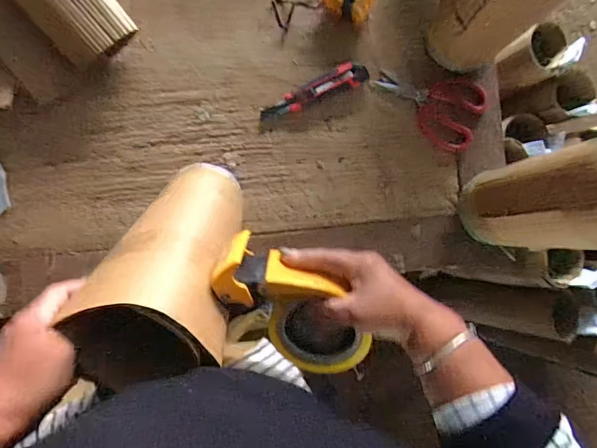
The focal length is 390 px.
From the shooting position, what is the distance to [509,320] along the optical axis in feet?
3.415

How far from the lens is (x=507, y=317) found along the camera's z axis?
1.040m

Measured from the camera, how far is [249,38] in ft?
2.035

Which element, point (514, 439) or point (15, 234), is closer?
point (514, 439)

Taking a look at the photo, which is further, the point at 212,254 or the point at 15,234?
the point at 15,234

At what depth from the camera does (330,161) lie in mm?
639

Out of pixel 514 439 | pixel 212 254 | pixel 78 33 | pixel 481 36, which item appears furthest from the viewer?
pixel 78 33

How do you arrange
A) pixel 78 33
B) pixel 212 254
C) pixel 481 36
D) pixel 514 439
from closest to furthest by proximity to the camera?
pixel 514 439 → pixel 212 254 → pixel 481 36 → pixel 78 33

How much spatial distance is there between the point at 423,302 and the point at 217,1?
1.803 feet

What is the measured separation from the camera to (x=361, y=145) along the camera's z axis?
0.636 meters

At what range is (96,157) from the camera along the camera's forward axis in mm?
611

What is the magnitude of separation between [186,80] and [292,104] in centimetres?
17.2

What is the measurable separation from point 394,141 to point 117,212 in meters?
0.459

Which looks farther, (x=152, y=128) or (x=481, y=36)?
(x=152, y=128)

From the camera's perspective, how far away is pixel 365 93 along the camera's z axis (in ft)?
2.095

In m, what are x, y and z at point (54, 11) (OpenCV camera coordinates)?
(-0.342, -0.298, 0.548)

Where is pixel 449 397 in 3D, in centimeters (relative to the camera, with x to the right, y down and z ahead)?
(13.2, 15.2, 34.2)

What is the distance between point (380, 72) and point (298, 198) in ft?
0.805

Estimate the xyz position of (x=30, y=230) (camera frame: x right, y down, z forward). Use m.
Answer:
(-0.414, 0.010, 0.603)

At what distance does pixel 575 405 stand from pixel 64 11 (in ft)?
4.837

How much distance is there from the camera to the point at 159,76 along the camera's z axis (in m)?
0.610

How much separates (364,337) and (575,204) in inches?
10.15

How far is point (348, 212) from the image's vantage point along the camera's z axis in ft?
2.113
